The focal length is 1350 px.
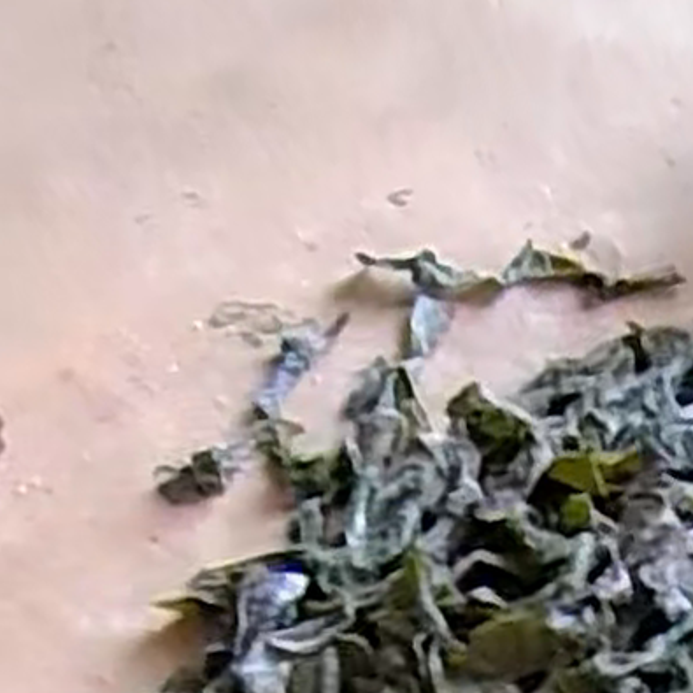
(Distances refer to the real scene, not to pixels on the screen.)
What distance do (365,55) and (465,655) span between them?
58.4 cm

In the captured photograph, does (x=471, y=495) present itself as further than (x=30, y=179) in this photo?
No

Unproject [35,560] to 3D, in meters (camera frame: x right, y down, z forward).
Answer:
(-0.174, 0.121, 0.797)

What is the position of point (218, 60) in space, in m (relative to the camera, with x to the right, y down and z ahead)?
(-0.097, -0.219, 1.055)

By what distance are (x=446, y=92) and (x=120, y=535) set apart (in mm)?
444

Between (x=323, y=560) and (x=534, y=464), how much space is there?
12.1cm

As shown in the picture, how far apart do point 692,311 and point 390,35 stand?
343 mm

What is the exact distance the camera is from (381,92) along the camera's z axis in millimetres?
1066

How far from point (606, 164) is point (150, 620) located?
1.391 feet

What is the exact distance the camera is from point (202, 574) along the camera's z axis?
736mm

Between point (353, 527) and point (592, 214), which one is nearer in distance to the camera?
point (353, 527)

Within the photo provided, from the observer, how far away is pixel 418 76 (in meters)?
1.037

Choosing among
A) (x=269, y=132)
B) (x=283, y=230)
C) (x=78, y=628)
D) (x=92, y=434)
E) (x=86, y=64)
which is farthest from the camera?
(x=86, y=64)

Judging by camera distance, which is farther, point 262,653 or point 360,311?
point 360,311

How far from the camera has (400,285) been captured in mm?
885

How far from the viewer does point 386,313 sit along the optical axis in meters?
0.881

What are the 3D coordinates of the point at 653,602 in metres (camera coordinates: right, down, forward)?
(0.134, 0.112, 0.580)

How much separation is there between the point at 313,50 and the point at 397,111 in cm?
8.0

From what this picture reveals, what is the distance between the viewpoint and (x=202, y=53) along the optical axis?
3.494ft

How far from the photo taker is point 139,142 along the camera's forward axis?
111.9cm

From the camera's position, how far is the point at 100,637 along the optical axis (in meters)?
0.746

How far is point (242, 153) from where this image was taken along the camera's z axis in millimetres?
1062

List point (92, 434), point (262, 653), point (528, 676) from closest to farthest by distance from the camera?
point (528, 676), point (262, 653), point (92, 434)
